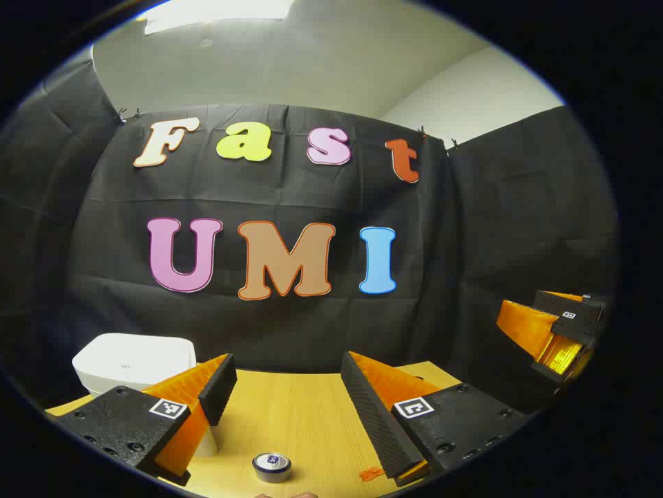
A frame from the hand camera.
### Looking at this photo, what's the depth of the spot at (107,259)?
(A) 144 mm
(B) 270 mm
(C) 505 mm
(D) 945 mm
C

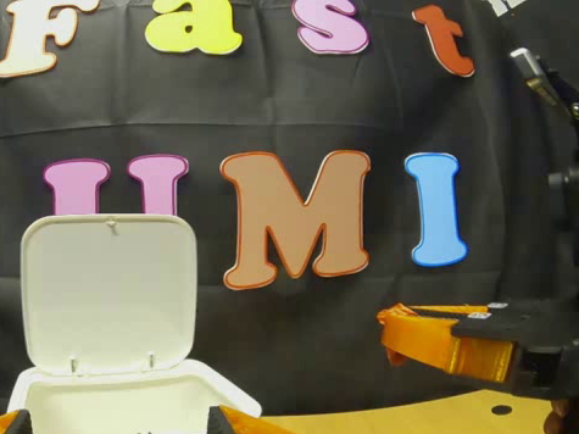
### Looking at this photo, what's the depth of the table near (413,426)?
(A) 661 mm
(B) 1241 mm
A

